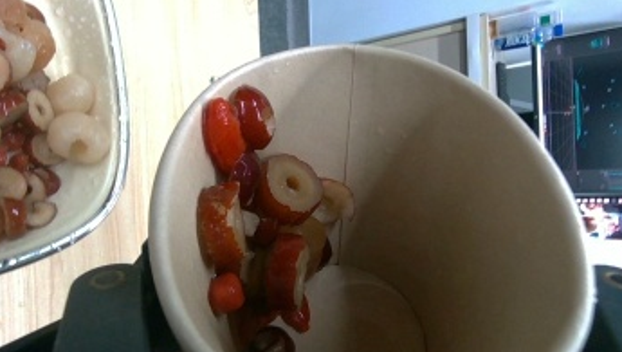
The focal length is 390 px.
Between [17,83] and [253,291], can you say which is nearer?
[253,291]

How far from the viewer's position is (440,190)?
0.11 m

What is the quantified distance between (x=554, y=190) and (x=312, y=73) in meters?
0.06

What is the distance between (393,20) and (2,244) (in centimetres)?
145.6

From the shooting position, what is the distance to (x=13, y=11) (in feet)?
0.47

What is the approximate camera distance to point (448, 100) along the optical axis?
94 millimetres

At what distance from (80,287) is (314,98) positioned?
0.07 m

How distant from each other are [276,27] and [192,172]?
154.3cm

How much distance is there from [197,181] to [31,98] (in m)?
0.11

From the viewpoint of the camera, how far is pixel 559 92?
4.955 ft

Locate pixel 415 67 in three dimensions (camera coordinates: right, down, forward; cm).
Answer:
(2.5, -2.6, 9.5)

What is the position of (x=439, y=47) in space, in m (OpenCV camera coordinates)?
(0.441, -0.442, 1.357)

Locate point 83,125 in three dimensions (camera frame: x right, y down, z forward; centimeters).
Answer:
(-9.1, -2.0, 15.5)

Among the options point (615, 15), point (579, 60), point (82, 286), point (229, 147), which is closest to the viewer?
point (82, 286)

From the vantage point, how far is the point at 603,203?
4.727ft

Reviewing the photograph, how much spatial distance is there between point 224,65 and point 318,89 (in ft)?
1.08

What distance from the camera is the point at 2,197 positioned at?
0.14 meters

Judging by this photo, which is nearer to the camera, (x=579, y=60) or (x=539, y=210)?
(x=539, y=210)

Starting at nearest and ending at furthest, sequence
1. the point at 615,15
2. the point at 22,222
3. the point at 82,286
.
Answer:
the point at 82,286
the point at 22,222
the point at 615,15

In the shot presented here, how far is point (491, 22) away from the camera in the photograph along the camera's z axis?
1282 mm

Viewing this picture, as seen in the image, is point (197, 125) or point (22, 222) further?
point (22, 222)

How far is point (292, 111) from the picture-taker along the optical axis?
0.11 m

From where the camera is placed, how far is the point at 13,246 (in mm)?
136
